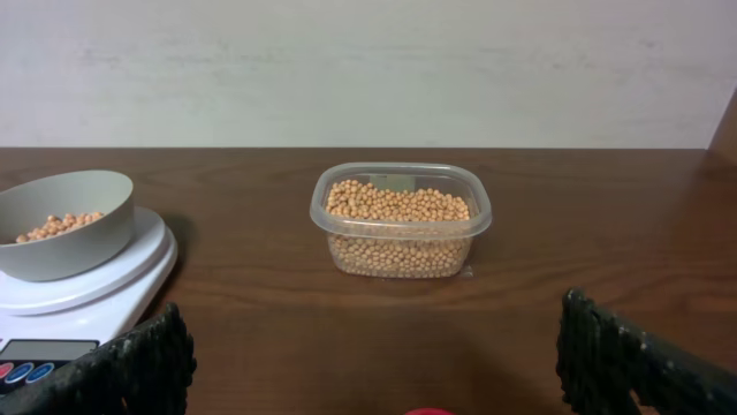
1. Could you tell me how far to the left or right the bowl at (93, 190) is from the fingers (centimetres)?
26.6 cm to the left
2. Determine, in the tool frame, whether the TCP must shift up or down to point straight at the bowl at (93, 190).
down
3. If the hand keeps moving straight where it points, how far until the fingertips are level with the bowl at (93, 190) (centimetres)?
26.0 cm
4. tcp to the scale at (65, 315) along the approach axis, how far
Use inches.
6.1 in
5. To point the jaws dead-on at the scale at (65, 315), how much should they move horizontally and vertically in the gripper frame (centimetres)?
23.6 cm to the left / 12.7 cm down
